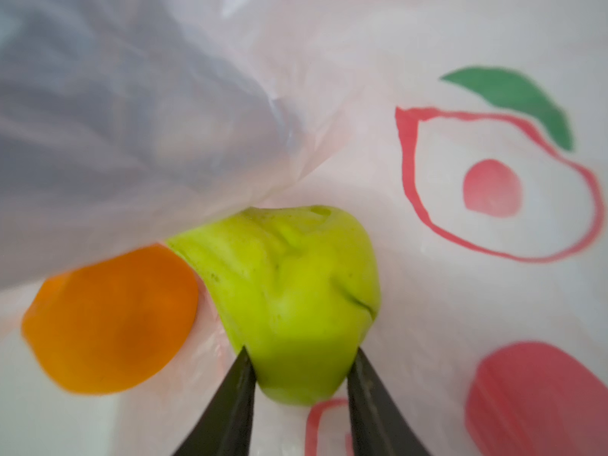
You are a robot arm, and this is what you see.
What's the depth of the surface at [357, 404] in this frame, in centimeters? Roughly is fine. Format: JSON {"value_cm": 8}
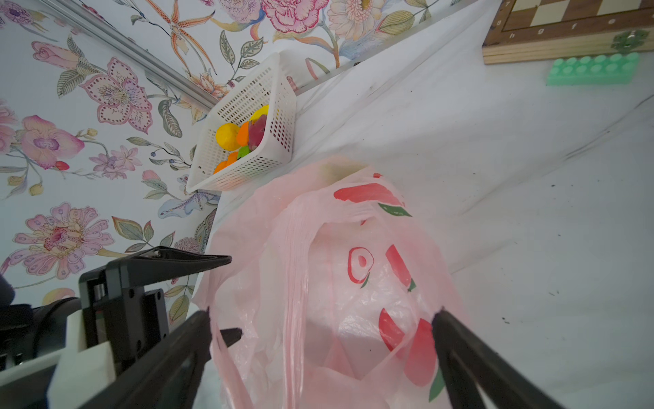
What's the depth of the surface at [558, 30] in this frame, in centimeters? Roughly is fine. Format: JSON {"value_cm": 24}
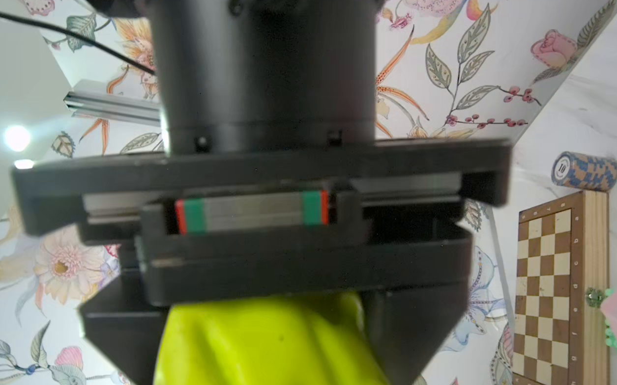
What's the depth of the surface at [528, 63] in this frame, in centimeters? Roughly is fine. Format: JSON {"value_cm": 59}
